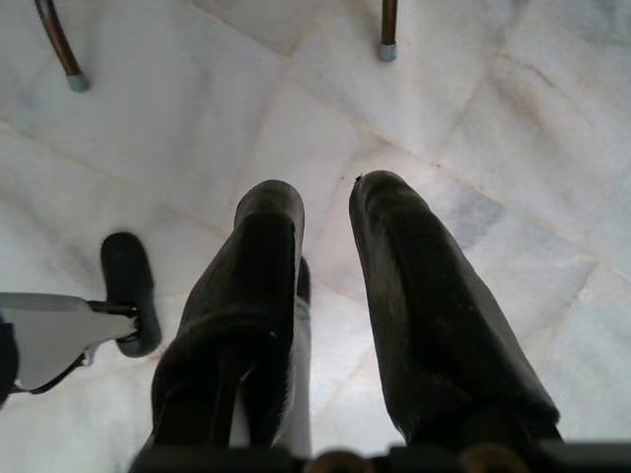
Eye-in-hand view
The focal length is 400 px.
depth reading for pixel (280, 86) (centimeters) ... 63.0
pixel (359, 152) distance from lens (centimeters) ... 63.9
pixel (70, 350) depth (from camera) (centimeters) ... 43.7
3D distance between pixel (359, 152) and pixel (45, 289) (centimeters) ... 54.2
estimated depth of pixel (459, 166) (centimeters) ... 64.8
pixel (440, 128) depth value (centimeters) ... 64.3
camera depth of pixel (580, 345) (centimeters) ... 68.2
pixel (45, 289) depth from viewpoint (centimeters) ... 63.7
